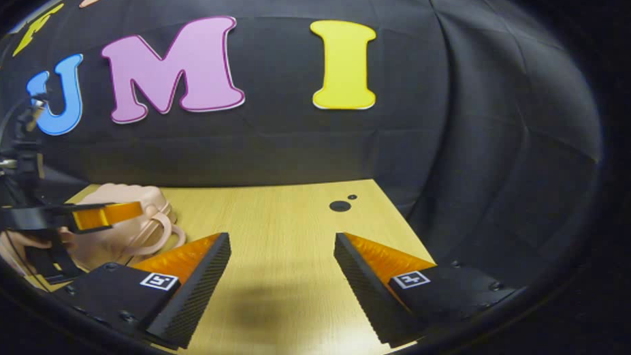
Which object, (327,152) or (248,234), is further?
(327,152)

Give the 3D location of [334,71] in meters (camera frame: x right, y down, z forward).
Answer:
(0.055, -0.269, 0.407)

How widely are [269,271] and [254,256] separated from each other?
0.05 meters

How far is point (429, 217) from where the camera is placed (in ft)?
2.29

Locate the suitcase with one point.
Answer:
(112, 245)

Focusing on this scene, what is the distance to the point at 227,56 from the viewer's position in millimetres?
330

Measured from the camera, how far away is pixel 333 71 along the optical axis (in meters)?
0.41

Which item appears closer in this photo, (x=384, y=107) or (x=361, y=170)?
(x=384, y=107)

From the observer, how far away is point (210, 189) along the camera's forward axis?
22.18 inches

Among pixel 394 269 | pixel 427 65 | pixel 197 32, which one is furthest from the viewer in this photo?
pixel 427 65

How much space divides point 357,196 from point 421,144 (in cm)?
29.5

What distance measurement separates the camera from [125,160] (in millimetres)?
419

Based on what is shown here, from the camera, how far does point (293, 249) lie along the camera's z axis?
38.6 cm

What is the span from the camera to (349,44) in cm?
36.8

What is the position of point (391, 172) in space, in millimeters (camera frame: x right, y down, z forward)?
(250, -18, 641)

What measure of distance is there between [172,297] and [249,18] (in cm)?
50.0

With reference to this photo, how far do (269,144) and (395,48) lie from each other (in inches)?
17.73

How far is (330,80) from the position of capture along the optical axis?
1.378ft
